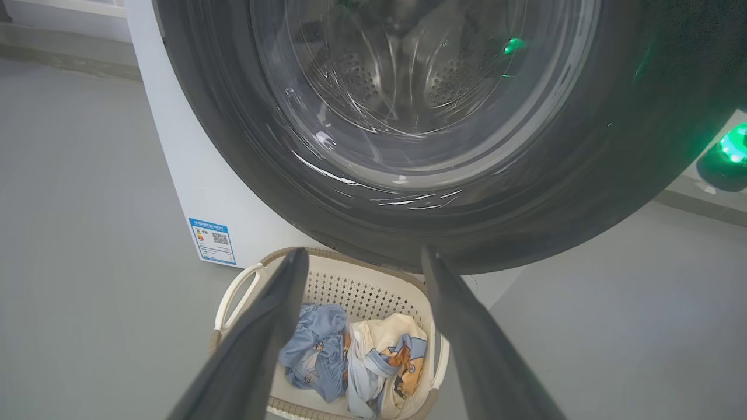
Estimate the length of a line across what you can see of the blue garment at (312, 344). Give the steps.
True span ≈ 12.7 cm
Edge pixels: (311, 388), (313, 305)
Span in pixels = √((313 − 311)² + (388 − 305)²) = 83 px
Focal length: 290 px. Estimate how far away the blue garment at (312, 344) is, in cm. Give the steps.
Distance from the camera = focal length × true span ÷ span in pixels = 290 × 12.7 ÷ 83 = 44.4 cm
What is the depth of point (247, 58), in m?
0.296
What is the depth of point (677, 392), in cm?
51.2
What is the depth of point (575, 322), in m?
0.599
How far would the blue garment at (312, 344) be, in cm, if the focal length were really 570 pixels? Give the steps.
Distance from the camera = focal length × true span ÷ span in pixels = 570 × 12.7 ÷ 83 = 87.2 cm
